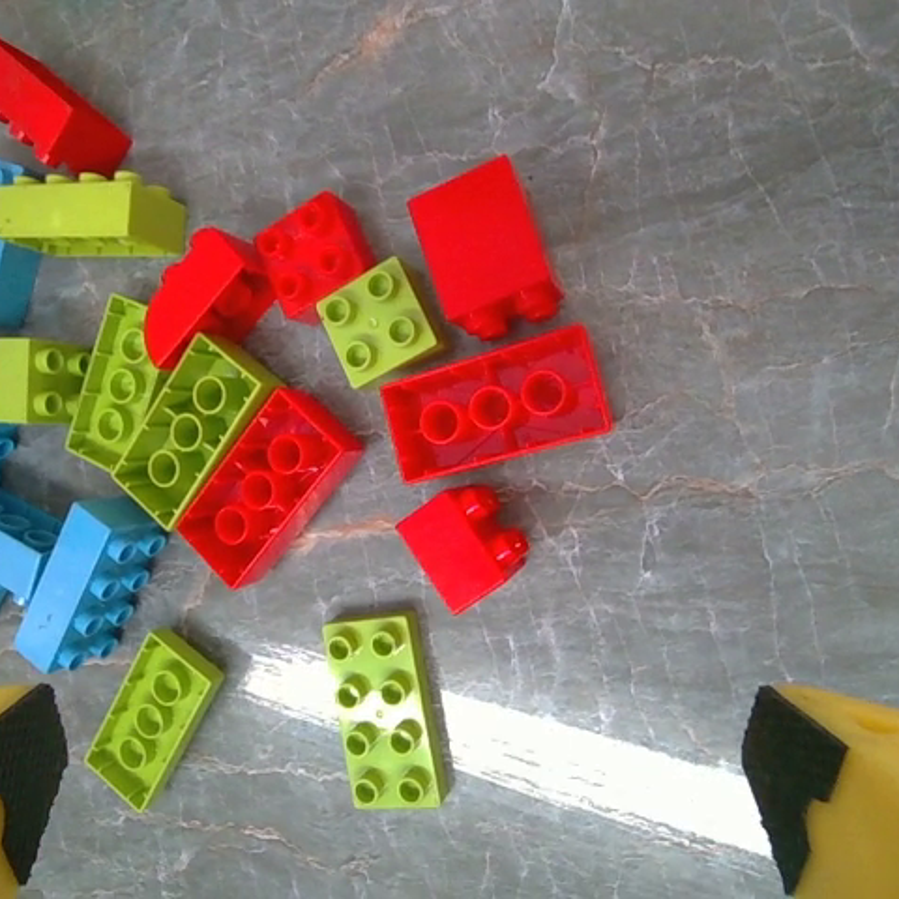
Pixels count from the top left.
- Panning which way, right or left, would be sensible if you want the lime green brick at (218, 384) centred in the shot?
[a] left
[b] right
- [a] left
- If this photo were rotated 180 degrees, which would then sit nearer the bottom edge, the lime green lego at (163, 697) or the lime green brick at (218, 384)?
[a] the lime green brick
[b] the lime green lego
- [a] the lime green brick
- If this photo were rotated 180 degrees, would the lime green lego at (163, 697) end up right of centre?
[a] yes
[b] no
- [a] yes
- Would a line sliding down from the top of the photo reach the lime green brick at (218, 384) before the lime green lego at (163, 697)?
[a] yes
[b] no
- [a] yes
